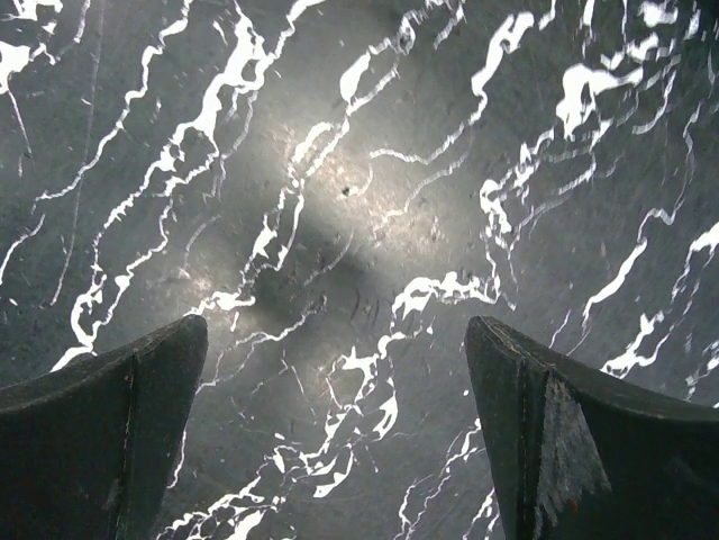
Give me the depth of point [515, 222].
Close to 25.9 centimetres.
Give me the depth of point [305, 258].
Close to 24.8 centimetres.
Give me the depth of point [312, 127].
Close to 23.9 centimetres.
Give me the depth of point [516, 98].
Close to 24.9 centimetres.
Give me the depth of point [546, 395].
Close to 9.0 centimetres.
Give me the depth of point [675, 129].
Close to 26.2 centimetres.
